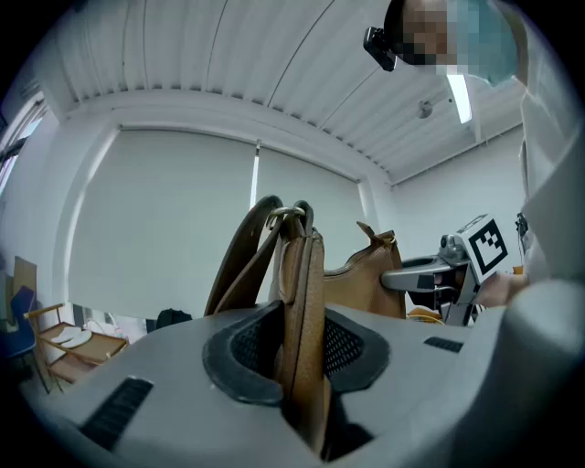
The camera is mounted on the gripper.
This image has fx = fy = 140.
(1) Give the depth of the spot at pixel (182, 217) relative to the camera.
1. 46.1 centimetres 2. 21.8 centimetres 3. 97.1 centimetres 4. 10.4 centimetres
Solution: 3. 97.1 centimetres
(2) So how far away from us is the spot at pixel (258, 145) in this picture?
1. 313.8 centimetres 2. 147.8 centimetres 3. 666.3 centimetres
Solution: 2. 147.8 centimetres
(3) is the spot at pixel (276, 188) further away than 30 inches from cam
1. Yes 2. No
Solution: 1. Yes
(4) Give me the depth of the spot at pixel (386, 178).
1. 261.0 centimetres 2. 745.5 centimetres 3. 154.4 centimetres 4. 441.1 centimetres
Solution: 1. 261.0 centimetres
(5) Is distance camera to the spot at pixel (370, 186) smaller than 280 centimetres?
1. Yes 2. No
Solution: 1. Yes
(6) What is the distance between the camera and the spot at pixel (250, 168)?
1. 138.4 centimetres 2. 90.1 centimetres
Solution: 1. 138.4 centimetres
